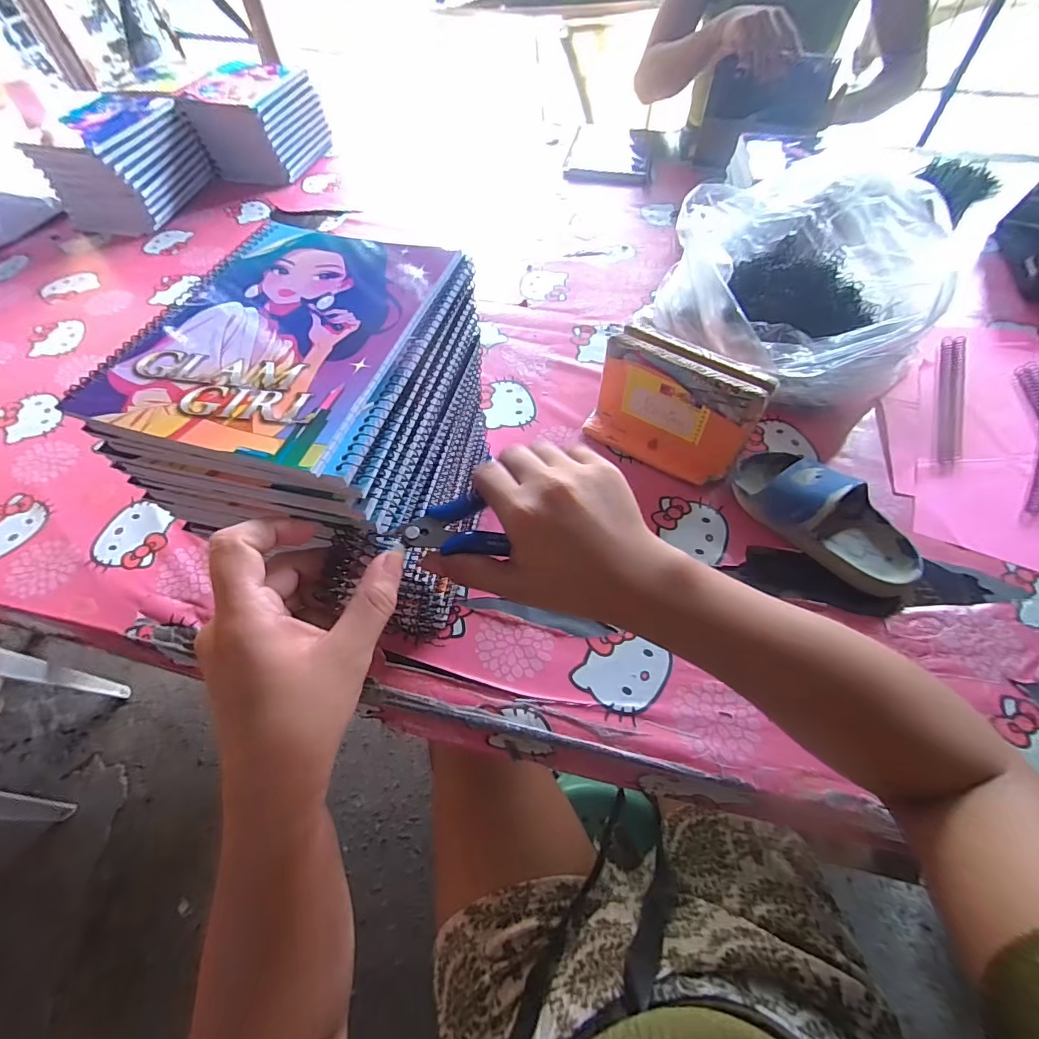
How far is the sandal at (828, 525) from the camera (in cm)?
44.8
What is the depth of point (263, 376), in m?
0.274
